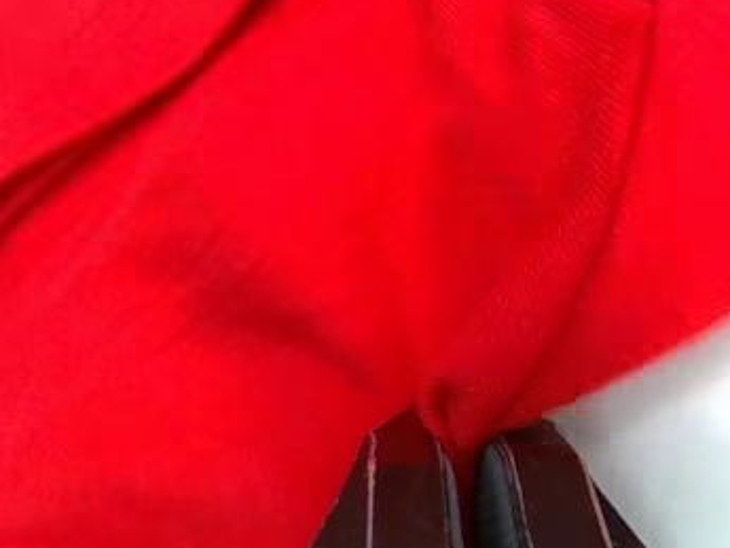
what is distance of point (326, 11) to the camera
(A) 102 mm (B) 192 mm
A
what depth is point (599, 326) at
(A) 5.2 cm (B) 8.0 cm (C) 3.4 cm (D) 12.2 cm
B
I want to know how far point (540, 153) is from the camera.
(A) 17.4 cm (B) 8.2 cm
B
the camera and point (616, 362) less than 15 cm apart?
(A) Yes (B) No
A
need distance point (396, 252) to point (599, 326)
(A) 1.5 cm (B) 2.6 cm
B
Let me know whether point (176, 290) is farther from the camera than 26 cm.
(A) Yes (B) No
B
